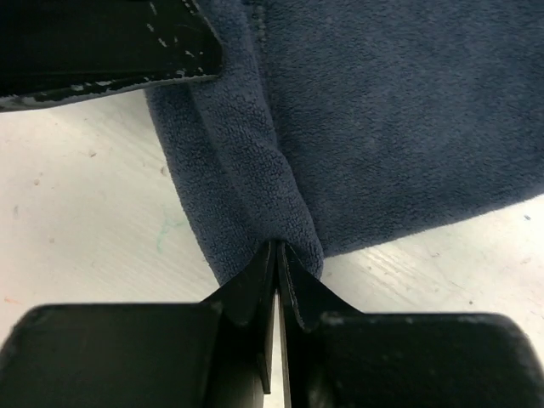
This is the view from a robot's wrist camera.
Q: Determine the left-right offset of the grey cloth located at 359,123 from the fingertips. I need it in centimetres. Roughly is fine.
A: Right 4 cm
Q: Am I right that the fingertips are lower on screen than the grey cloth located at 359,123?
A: Yes
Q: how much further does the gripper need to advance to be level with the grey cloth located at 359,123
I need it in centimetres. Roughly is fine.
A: 4 cm
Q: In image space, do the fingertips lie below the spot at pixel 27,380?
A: No
